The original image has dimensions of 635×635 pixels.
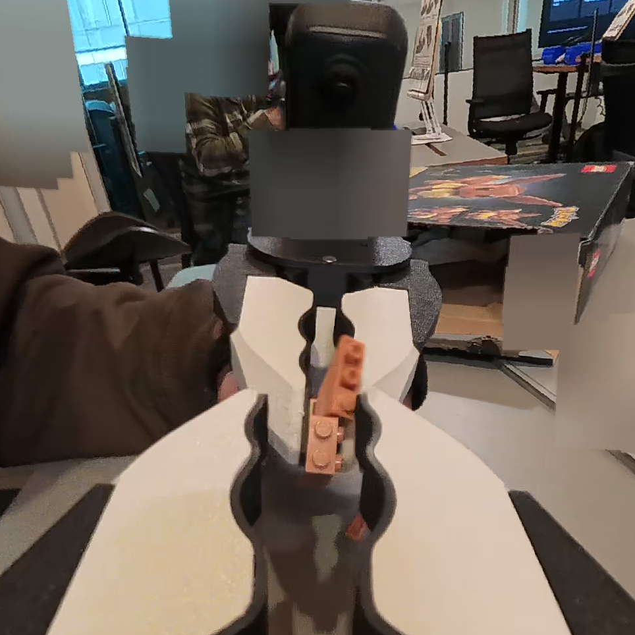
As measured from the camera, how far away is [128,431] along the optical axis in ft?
1.12

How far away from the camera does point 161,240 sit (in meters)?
0.52

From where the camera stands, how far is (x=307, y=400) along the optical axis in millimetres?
159

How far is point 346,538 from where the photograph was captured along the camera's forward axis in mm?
256

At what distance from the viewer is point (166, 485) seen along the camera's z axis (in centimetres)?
8.9
